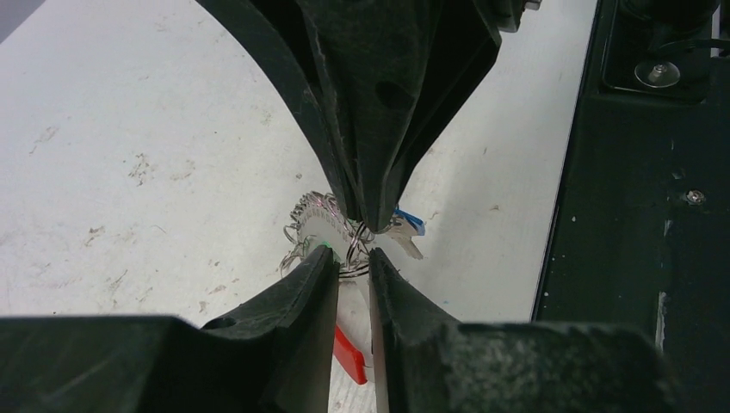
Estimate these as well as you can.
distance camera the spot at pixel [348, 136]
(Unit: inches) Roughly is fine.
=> 4 inches from the camera.
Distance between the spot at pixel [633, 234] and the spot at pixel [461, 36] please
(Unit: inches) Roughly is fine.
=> My estimate is 8 inches.
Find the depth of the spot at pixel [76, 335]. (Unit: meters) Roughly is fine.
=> The spot at pixel [76, 335] sits about 0.03 meters away.
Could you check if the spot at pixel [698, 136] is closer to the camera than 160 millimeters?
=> nope
